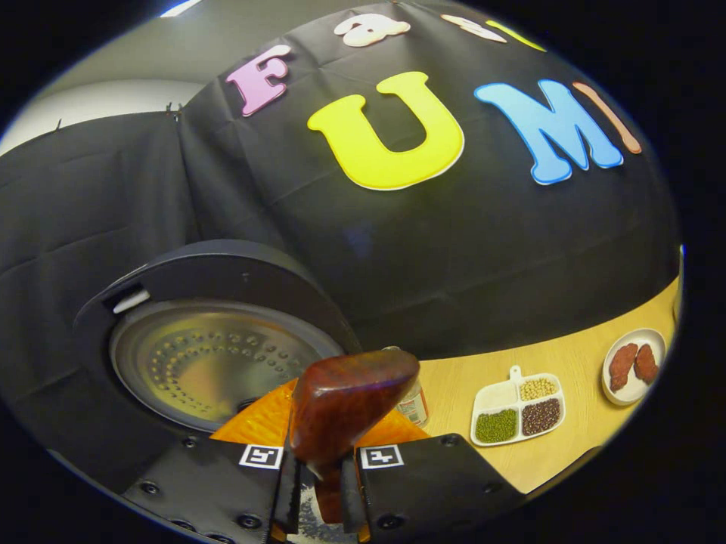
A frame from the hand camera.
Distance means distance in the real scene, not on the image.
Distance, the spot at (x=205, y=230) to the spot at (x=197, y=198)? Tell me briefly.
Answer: About 13.3 cm apart.
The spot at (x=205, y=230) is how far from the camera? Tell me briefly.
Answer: 59.1 cm.
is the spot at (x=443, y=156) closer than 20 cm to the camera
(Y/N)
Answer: N.
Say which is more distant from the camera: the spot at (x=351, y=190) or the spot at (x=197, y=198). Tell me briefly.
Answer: The spot at (x=197, y=198).
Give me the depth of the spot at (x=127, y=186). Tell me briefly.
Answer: Around 49.1 cm.
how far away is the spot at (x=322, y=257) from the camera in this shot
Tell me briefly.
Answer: Close to 56.5 cm.
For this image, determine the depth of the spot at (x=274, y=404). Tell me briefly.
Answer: Depth: 9.0 cm.
